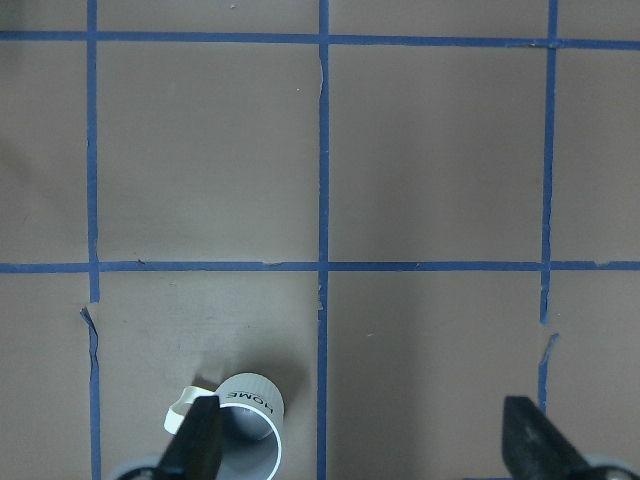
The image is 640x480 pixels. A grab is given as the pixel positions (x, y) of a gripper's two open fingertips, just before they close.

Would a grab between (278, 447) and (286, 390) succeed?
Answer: No

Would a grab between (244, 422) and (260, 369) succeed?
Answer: Yes

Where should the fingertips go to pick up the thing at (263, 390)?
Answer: [[213, 391], [297, 412]]

